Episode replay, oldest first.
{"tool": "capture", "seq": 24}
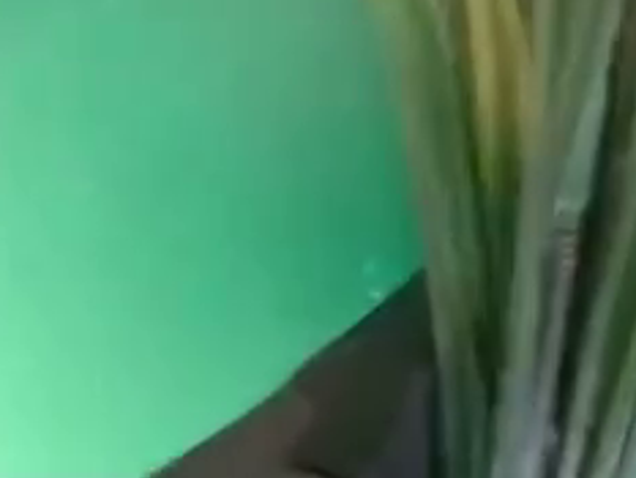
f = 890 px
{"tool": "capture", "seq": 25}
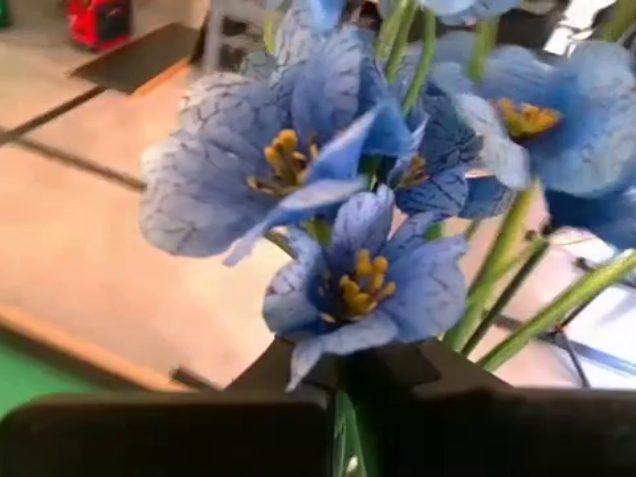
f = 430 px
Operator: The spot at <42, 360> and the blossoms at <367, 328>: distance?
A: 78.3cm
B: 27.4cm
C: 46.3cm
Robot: C: 46.3cm
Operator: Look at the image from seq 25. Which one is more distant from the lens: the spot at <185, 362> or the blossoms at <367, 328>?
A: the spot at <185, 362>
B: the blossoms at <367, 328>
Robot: A: the spot at <185, 362>
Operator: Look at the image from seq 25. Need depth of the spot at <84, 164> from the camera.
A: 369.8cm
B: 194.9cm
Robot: B: 194.9cm
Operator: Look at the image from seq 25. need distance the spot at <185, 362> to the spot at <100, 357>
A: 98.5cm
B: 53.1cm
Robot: A: 98.5cm
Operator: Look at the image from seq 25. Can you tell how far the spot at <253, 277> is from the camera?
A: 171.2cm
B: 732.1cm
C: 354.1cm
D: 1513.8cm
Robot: A: 171.2cm
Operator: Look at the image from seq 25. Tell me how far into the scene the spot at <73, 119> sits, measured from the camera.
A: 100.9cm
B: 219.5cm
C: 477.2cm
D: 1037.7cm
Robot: B: 219.5cm
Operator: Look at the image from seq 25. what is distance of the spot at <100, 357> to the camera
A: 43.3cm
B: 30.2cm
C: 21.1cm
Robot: A: 43.3cm
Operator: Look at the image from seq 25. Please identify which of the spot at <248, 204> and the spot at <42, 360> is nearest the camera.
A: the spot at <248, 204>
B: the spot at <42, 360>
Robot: A: the spot at <248, 204>
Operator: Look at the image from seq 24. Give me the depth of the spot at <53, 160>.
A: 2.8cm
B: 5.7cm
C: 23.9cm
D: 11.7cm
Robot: D: 11.7cm
